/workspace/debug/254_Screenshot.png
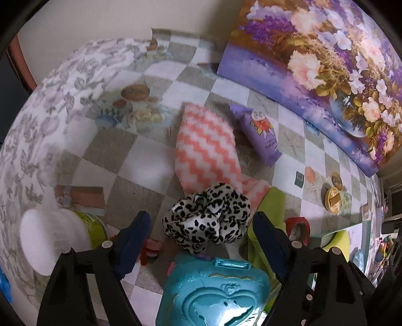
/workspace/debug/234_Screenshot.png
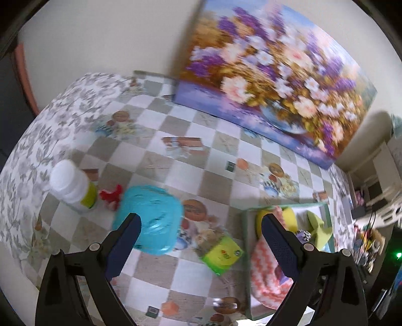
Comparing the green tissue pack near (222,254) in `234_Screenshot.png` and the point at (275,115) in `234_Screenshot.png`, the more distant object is the point at (275,115) in `234_Screenshot.png`.
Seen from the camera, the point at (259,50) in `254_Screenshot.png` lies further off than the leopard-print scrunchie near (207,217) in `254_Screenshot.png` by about 6.9 centimeters.
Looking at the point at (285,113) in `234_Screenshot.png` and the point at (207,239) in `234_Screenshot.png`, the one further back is the point at (285,113) in `234_Screenshot.png`.
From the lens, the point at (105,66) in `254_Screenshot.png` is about 22.7 centimeters away.
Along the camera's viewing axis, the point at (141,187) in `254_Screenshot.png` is 17.4 centimeters out.
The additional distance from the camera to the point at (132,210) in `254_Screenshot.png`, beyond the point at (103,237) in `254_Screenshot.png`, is 3.9 centimeters.
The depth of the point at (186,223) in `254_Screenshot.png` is 12.1 centimeters.
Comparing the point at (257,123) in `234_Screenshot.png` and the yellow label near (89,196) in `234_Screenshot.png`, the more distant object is the point at (257,123) in `234_Screenshot.png`.
